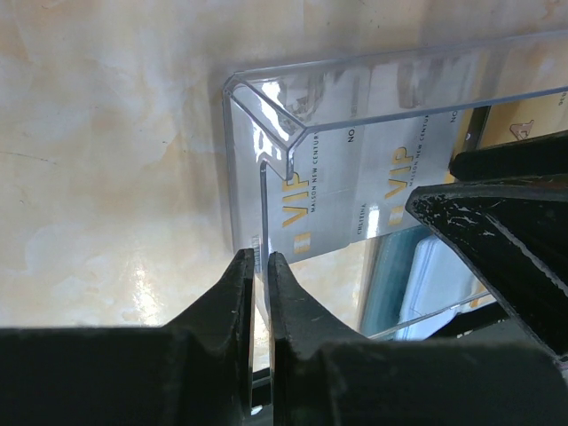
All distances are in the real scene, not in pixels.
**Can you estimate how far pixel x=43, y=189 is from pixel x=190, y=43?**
Approximately 7.3 cm

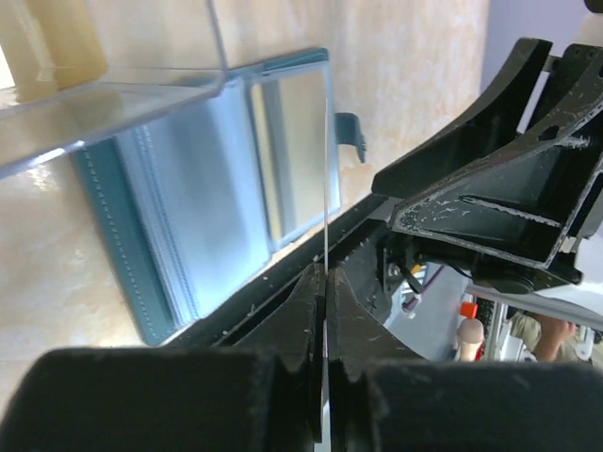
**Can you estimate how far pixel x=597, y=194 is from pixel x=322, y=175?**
Approximately 15.6 cm

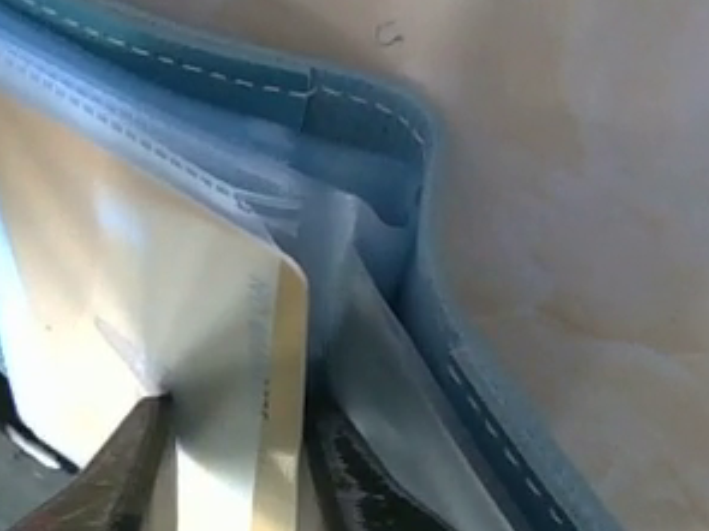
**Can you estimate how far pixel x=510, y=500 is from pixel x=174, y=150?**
Approximately 5.5 cm

